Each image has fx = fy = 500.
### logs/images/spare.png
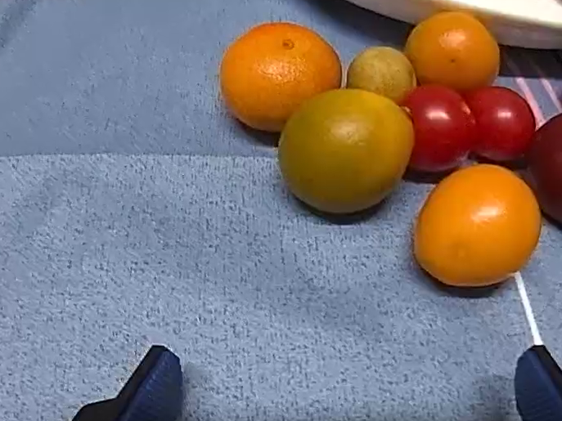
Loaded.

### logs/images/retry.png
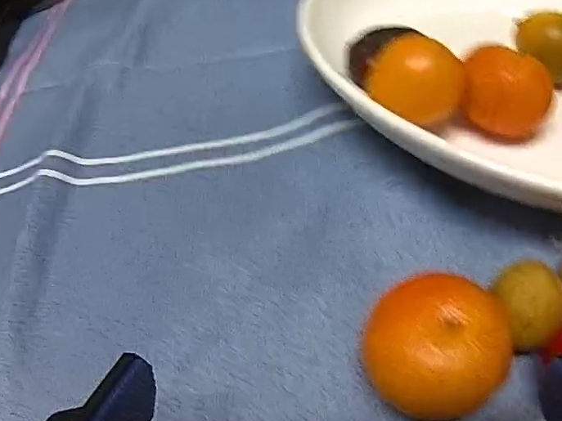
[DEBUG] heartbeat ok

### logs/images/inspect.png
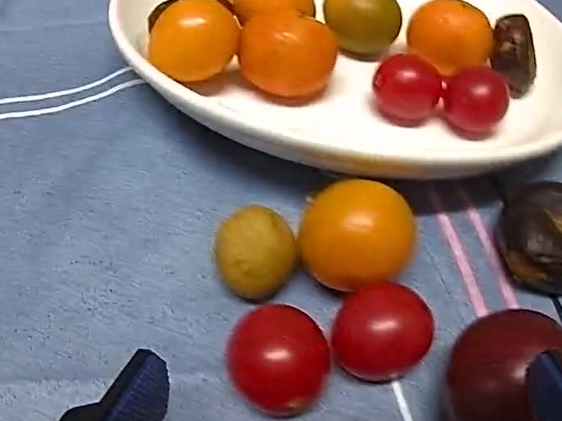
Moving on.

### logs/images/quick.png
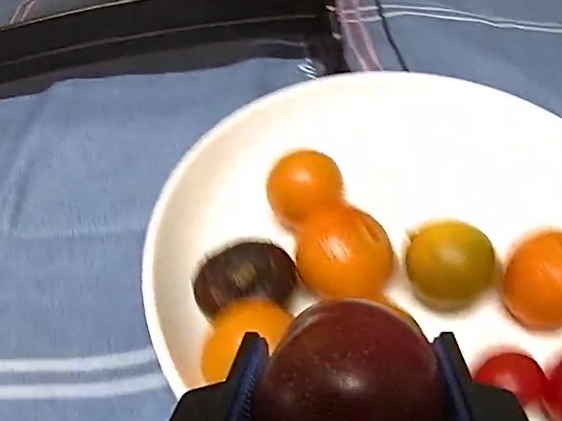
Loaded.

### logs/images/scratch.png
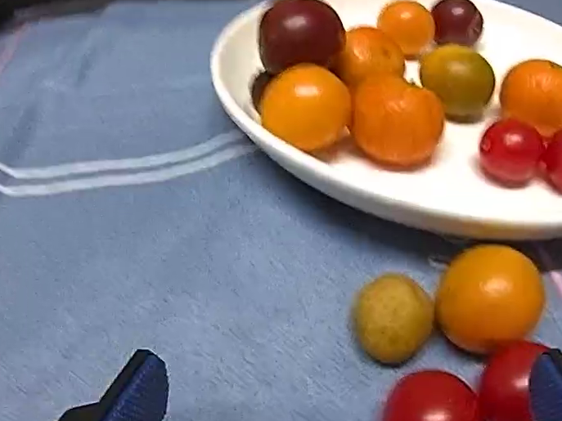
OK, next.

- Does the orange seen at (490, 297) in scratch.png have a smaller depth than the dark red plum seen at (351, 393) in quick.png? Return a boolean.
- False
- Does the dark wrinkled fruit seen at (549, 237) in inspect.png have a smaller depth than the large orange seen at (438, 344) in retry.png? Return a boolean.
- False
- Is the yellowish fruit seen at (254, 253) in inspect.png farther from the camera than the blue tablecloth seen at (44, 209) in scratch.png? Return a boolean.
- False
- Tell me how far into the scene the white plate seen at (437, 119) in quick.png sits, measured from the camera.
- 28.7 centimetres
